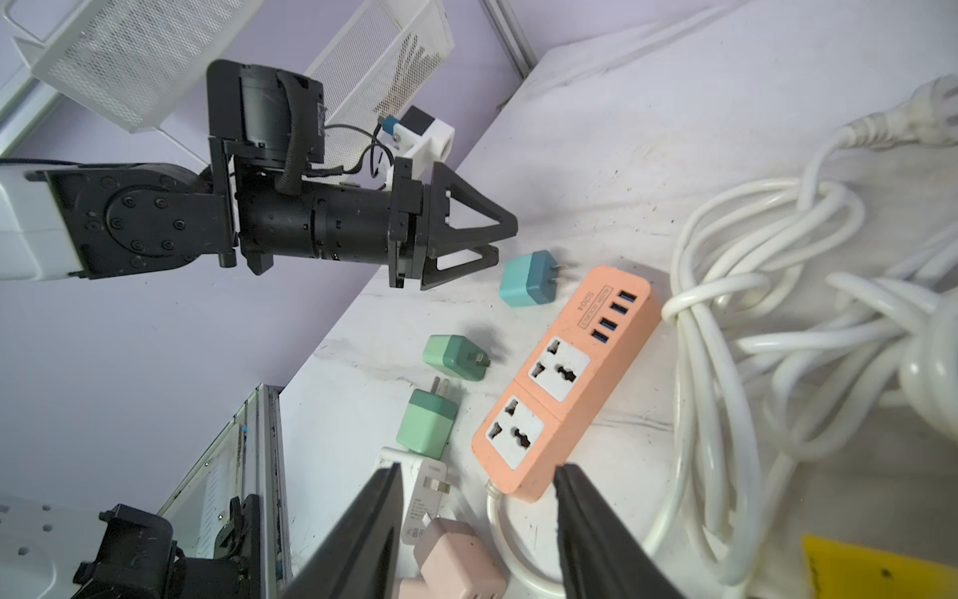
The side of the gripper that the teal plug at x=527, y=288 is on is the right.
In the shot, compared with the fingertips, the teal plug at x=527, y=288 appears higher.
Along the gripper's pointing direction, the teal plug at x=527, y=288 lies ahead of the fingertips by 19.8 centimetres.
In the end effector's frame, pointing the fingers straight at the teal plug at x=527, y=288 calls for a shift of 4.4 centimetres right and 3.8 centimetres down.
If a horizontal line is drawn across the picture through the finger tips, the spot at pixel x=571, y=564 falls below it.
